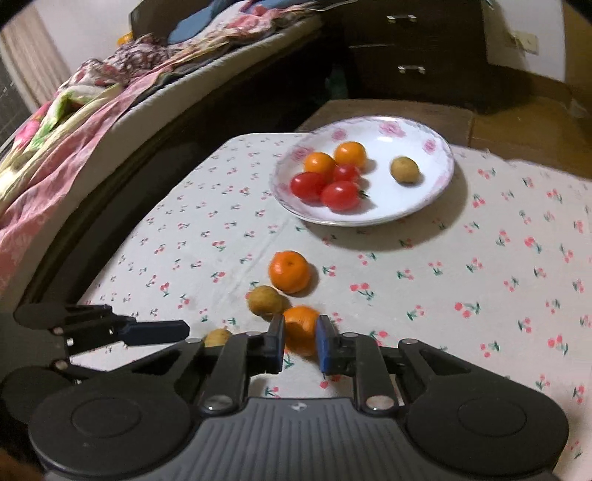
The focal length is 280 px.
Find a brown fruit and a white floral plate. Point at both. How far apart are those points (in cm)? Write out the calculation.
Brown fruit: at (265, 300), depth ≈ 20.2 cm
White floral plate: at (426, 200), depth ≈ 19.4 cm
Offset across the image ≈ 14.5 cm
Depth offset = 20.2 − 19.4 = 0.8 cm
Distance = √(offset across the image² + depth offset²) = √(14.5² + 0.8²) = 14.5 cm
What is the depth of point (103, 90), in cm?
43.6
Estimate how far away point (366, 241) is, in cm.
23.4
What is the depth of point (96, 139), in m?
0.315
